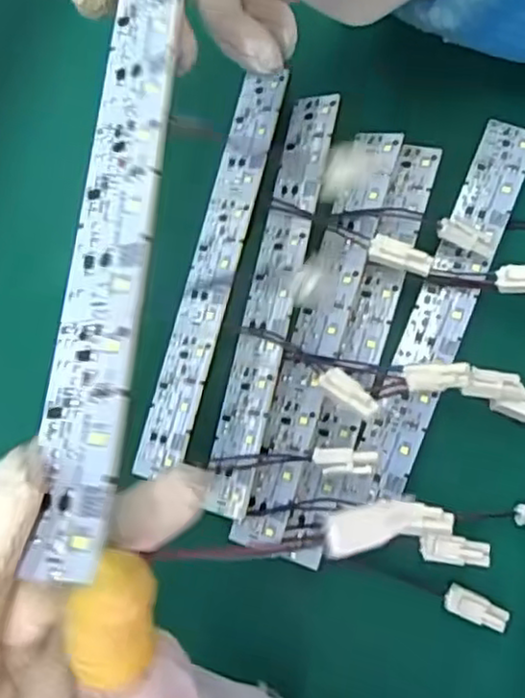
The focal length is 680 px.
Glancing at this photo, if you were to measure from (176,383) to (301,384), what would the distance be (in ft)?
0.178

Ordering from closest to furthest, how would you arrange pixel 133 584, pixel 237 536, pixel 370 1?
pixel 133 584 → pixel 370 1 → pixel 237 536

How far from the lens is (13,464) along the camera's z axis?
6.13 inches

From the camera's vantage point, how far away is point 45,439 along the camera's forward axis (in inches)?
6.67

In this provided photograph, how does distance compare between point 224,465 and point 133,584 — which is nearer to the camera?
point 133,584

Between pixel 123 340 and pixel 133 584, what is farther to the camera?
pixel 123 340

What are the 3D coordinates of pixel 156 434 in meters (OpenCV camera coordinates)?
(-0.046, 0.037, 0.293)

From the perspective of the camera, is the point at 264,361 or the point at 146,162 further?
the point at 264,361

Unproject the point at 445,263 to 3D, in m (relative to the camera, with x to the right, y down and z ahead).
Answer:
(0.083, -0.039, 0.312)

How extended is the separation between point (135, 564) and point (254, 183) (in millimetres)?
195

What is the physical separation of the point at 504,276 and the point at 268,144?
0.119 m

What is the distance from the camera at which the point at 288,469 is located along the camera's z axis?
287 mm

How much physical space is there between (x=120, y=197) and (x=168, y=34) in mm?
59

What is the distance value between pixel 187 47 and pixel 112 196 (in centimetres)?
7.6

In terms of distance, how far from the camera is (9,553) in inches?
5.97

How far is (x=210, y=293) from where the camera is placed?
29.8cm

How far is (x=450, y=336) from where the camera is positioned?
30.5 cm

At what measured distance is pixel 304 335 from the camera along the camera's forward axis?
295mm

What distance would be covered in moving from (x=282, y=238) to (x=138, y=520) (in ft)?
0.548

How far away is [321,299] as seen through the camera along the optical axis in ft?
0.979

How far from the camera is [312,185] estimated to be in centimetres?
30.2

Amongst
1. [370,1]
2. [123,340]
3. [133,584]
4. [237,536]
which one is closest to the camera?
[133,584]

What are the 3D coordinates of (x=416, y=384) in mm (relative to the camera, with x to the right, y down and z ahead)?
(59, 13, 264)
